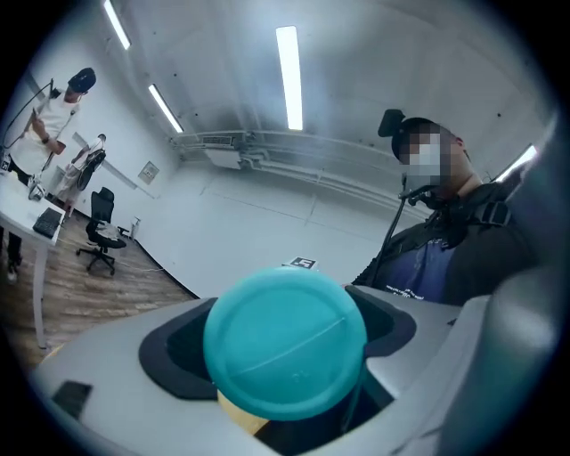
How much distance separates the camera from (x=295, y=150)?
2.682 meters

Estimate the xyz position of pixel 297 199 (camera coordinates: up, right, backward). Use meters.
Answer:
(0.589, 0.253, -2.897)

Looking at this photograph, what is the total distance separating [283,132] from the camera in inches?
77.52

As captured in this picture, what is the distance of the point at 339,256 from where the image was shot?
2.376 meters

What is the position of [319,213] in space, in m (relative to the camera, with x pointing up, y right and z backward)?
(0.261, 0.700, -2.726)

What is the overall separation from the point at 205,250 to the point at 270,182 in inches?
85.53

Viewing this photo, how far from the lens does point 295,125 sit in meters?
1.617

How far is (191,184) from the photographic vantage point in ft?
11.308

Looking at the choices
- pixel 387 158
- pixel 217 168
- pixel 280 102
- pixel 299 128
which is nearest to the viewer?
pixel 299 128

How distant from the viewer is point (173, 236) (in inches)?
113.43

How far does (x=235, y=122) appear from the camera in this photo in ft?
8.453

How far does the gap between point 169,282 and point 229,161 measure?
3.129 meters

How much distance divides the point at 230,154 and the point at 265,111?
1213mm

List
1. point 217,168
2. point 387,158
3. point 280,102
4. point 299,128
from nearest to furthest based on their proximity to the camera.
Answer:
point 299,128 < point 280,102 < point 387,158 < point 217,168

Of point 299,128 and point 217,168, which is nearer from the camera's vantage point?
point 299,128

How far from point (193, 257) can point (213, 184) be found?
6.446ft

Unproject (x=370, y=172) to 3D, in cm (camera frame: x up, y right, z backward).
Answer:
(131.6, 209.5, -284.9)

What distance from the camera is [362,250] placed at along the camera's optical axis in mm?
2369

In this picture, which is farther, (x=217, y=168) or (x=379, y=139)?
(x=217, y=168)

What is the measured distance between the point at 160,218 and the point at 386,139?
6024 millimetres

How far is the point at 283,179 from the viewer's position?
3130mm

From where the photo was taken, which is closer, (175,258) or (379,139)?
(379,139)

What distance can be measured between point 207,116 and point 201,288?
13.255 ft
